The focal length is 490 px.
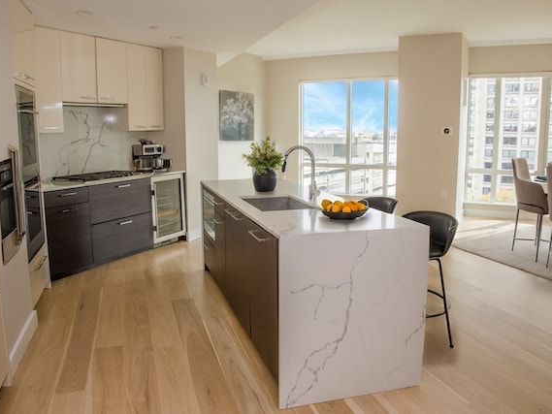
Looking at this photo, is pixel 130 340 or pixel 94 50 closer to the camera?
pixel 130 340

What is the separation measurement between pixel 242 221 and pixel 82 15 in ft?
8.36

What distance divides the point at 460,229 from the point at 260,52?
4010 millimetres

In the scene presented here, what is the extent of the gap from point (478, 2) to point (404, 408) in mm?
4258

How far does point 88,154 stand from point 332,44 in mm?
3802

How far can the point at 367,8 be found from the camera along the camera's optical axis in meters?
5.16

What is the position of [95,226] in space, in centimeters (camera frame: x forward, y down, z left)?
(480, 19, 178)

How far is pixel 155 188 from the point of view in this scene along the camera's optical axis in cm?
553

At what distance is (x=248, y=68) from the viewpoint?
25.4 ft

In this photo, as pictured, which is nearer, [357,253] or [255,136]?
[357,253]

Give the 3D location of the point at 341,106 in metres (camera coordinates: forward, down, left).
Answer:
(8.06, -1.66, -1.09)

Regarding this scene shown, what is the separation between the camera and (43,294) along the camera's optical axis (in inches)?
161

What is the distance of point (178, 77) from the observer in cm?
571

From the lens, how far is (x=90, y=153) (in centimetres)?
542

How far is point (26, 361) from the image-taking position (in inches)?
115

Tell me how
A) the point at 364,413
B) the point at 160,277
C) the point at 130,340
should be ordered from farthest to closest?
the point at 160,277 > the point at 130,340 > the point at 364,413

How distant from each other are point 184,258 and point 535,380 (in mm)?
3514

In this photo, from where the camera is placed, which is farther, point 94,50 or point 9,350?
point 94,50

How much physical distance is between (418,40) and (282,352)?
5404mm

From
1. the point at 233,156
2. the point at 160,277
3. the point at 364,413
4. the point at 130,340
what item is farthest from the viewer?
the point at 233,156

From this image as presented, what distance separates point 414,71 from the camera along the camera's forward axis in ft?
21.6

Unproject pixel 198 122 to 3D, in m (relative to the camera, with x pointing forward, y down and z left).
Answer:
(5.93, -1.03, 0.94)

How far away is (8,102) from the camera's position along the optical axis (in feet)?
9.77
